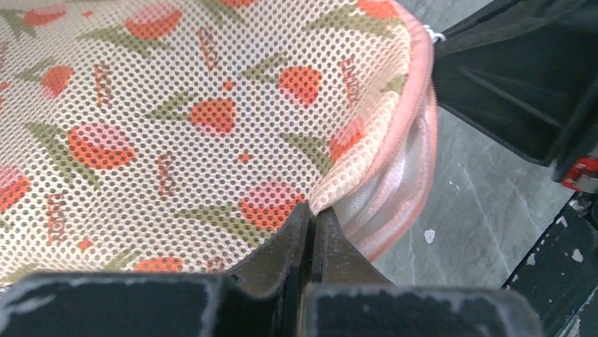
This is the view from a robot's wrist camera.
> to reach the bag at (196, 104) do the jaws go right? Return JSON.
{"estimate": false}
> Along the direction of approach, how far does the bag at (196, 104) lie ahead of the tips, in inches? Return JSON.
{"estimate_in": 2.0}
